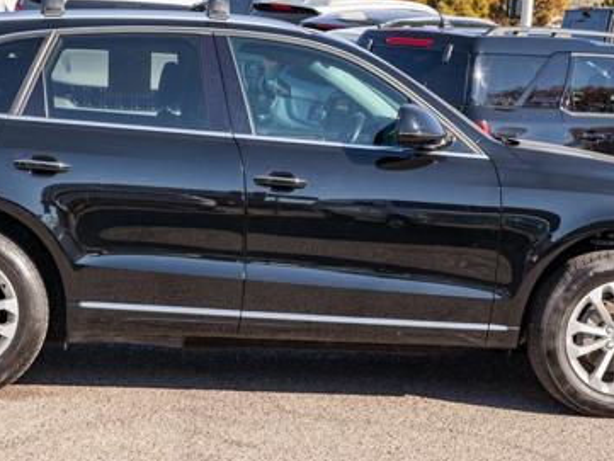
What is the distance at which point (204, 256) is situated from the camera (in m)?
6.36

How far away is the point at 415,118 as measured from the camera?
6.39m

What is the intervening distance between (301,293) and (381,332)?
1.37 ft

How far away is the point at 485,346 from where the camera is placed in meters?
6.64

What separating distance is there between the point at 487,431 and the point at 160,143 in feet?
6.20

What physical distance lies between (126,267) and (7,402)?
2.58ft

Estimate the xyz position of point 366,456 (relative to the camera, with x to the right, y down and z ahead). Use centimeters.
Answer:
(24, 90, 581)

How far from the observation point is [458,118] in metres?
6.67

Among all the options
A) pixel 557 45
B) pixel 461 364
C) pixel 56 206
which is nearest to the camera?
pixel 56 206

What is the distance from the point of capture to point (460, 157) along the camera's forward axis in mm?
6586

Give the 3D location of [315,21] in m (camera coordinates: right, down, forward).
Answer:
(0.08, -2.05, 14.28)

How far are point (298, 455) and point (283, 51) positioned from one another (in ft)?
6.25

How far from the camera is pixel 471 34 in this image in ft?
33.2

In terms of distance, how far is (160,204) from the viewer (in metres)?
6.31

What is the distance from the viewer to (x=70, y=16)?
263 inches

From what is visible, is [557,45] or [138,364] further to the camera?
[557,45]

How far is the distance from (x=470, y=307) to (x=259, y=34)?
61.3 inches

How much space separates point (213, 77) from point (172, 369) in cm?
151

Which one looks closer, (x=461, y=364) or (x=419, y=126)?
(x=419, y=126)

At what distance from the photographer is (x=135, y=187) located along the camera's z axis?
6.31 m

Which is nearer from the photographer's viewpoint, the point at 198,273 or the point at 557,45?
the point at 198,273

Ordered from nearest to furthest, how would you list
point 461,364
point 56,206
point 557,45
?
1. point 56,206
2. point 461,364
3. point 557,45

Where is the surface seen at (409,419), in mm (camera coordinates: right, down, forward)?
(448, 830, 6439)
